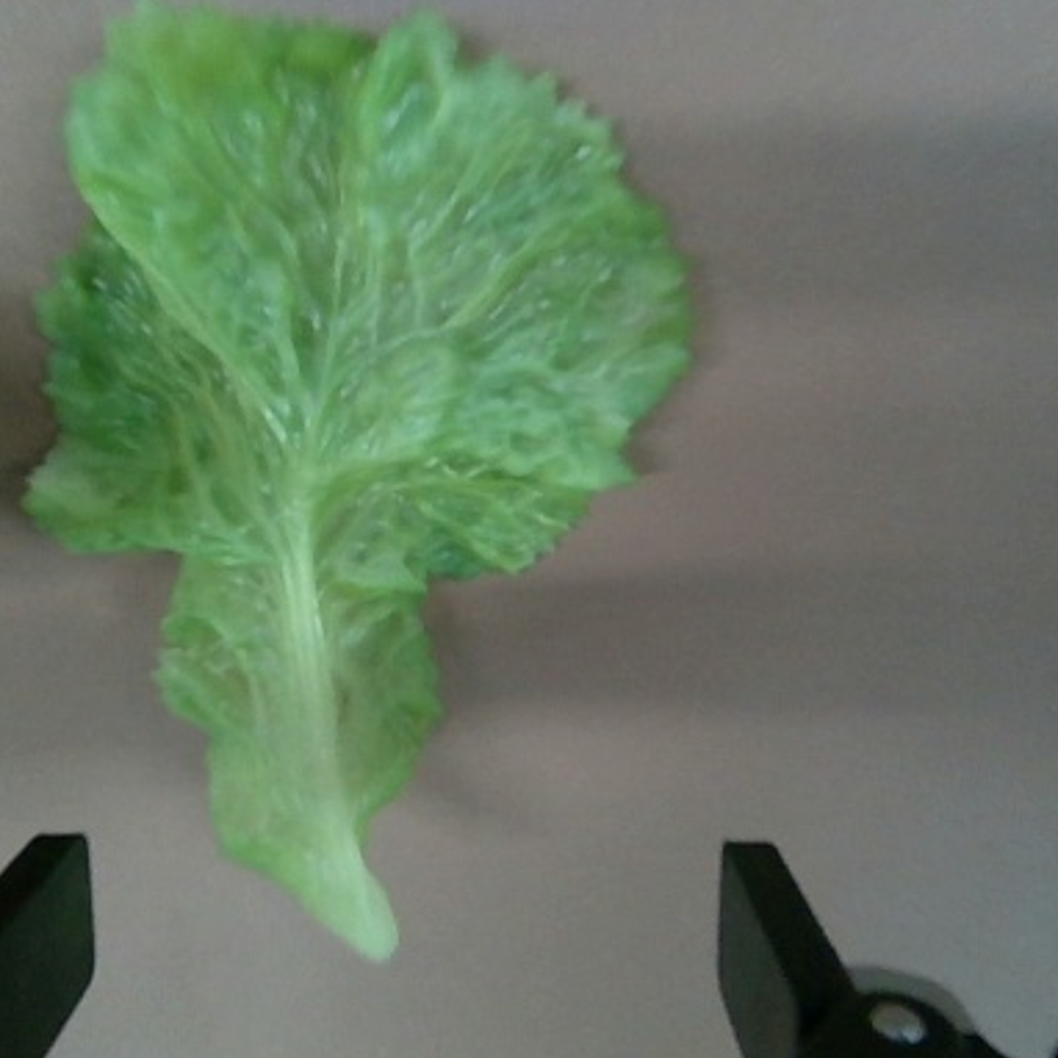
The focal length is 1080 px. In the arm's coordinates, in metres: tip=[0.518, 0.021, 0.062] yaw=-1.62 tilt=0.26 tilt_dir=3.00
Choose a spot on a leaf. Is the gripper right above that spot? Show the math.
Leaf: pixel (344, 414)
Going straight down, the gripper lands at: (438, 645)
Gap right in the image ≈ -0.014 m
Gap up in the image ≈ 0.056 m
Image right, in the arm's axes = (cos(yaw), sin(yaw)) = (cos(-1.62), sin(-1.62)) = (-0.049, -0.999)
Image up, in the arm's axes = (-sin(yaw), cos(yaw)) = (0.999, -0.049)
Move = gap right × image right + gap up × image up = -0.014 × (-0.049, -0.999) + 0.056 × (0.999, -0.049) = (0.057, 0.011) m
New position = tip + move = (0.518, 0.021) + (0.057, 0.011) = (0.575, 0.032) m
Distance to move = √(0.057² + 0.011²) = 0.058 m
Lined up (within 0.02 m)? 0.058 ≥ 0.02, so no
